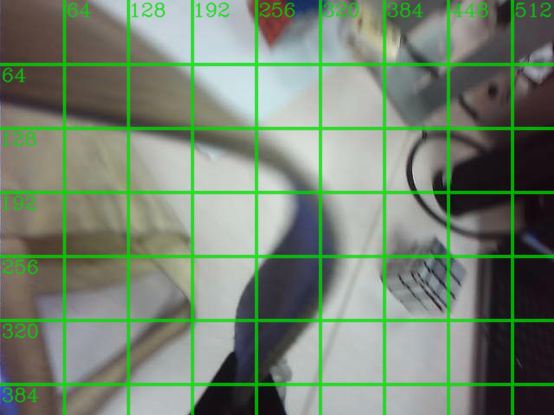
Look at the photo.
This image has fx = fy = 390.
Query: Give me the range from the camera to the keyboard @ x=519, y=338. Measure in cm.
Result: Approx. 53.4 cm.
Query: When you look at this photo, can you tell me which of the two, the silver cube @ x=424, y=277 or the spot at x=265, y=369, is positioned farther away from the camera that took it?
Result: The silver cube @ x=424, y=277.
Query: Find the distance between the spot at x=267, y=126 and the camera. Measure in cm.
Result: Approx. 44.7 cm.
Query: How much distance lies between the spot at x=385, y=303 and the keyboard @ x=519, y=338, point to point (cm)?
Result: Approx. 22.0 cm.
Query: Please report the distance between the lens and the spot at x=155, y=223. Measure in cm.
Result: Approx. 34.9 cm.
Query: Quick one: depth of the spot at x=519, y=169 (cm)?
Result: Approx. 46.0 cm.
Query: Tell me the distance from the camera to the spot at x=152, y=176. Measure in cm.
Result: Approx. 36.8 cm.
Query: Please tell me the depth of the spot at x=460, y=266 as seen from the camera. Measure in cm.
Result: Approx. 45.6 cm.
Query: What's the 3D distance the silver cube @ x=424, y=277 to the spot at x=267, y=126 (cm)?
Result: Approx. 24.0 cm.
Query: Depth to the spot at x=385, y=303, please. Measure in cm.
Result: Approx. 46.6 cm.
